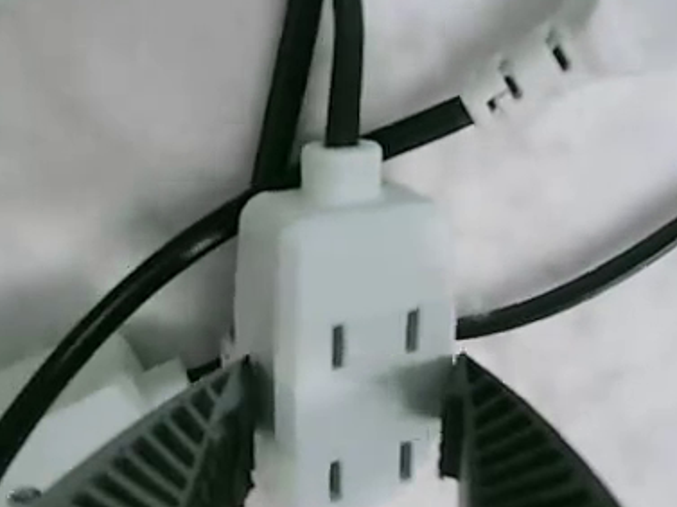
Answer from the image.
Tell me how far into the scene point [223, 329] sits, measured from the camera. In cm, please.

That's 14.1 cm.

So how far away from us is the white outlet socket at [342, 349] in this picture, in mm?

That's 114 mm.

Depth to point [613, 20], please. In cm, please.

About 11.1 cm from the camera.

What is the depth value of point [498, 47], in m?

Around 0.116 m.

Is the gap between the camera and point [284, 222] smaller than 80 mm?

no

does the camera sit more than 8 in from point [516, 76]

no

